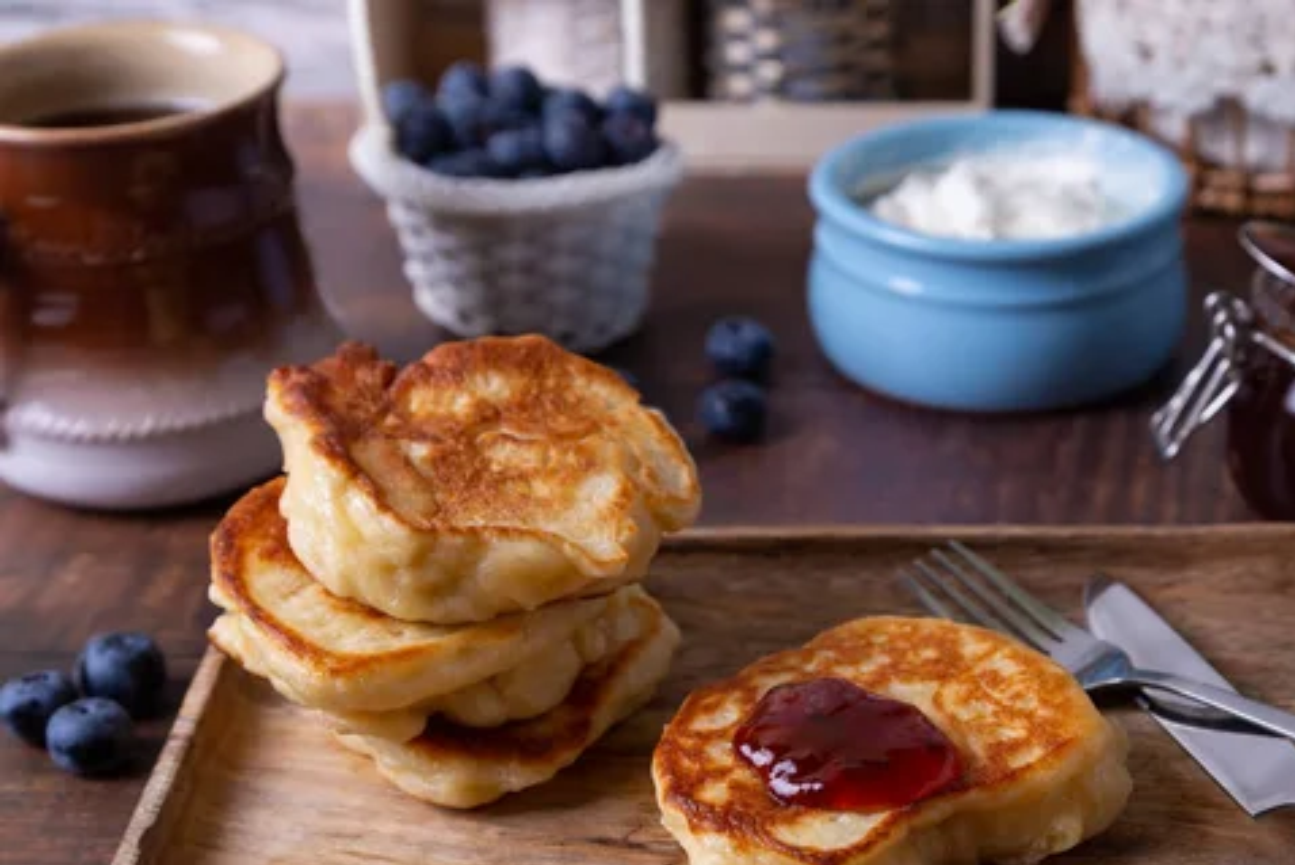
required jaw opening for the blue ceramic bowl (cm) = 9.6
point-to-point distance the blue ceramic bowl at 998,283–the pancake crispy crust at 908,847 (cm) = 22.1
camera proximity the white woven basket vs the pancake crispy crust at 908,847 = pancake crispy crust
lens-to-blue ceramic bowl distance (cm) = 73.1
